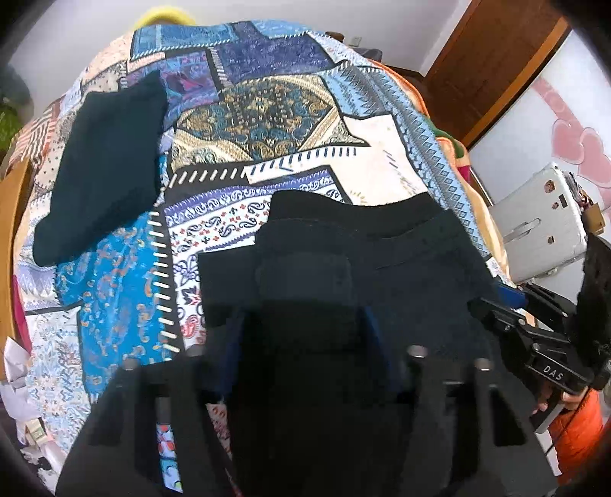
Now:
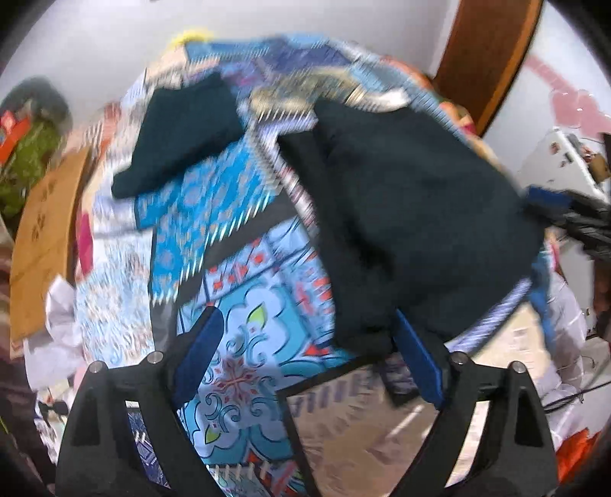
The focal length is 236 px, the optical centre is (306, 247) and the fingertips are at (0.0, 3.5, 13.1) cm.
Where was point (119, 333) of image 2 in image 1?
[71, 426]
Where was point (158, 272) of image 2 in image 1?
[88, 368]
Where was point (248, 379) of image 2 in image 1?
out of view
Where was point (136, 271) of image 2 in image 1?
[69, 361]
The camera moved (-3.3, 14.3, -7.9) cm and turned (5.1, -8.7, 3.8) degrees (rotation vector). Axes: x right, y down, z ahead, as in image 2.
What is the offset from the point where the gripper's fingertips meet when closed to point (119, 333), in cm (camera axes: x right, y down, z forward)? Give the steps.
Same point in image 1: (71, 426)
Lens distortion: too large to triangulate
Depth ≈ 19.7 cm
Right of the camera ≈ -22.0 cm
Down from the camera ≈ 10.1 cm
Offset = (right, down, depth) - fingertips = (-22.0, 10.1, 19.7) - (0.0, 3.5, 13.1) = (-22.0, 6.6, 6.6) cm
Between the fingers? no
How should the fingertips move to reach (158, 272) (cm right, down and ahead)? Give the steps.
Same point in image 1: (88, 368)
Lens distortion: too large to triangulate
Depth ≈ 25.8 cm
Right of the camera ≈ -19.0 cm
Down from the camera ≈ 3.2 cm
Offset = (right, down, depth) - fingertips = (-19.0, 3.2, 25.8) - (0.0, 3.5, 13.1) = (-19.0, -0.3, 12.7) cm
Between the fingers? no
